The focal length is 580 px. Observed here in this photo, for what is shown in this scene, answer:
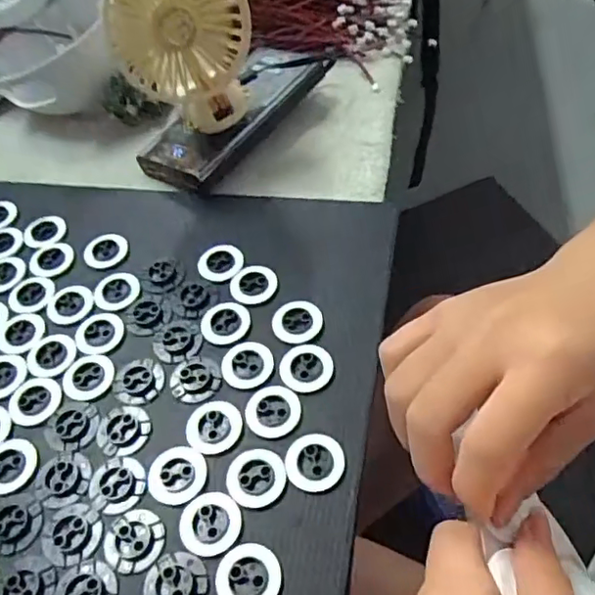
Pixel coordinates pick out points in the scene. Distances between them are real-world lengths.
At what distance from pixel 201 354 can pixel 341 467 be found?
0.10 metres

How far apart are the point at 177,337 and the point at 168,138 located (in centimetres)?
17.7

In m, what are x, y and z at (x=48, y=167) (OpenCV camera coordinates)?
(-0.188, -0.097, 0.447)

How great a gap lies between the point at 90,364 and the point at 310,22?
354 mm

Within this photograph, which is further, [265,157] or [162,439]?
[265,157]

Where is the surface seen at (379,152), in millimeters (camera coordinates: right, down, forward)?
(60, -107, 431)

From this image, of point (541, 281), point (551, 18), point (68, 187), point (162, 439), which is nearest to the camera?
point (541, 281)

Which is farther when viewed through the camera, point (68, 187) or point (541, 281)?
point (68, 187)

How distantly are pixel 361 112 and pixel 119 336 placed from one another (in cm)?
25.9

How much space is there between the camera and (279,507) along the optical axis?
0.27 meters

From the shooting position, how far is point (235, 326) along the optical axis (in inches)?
13.18

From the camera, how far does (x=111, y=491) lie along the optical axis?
0.28 metres

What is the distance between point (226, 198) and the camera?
409mm

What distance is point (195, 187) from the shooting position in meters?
0.41

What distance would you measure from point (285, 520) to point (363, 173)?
25.1 cm

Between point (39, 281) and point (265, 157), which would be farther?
point (265, 157)

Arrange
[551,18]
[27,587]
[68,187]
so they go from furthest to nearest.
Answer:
[551,18], [68,187], [27,587]

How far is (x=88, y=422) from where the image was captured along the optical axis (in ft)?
1.01

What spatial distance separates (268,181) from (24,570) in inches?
10.71

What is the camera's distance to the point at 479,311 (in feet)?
0.73

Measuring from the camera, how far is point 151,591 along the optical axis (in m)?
0.25

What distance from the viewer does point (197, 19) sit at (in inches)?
14.25

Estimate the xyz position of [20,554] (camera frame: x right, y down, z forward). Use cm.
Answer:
(-12.8, 11.8, 26.8)
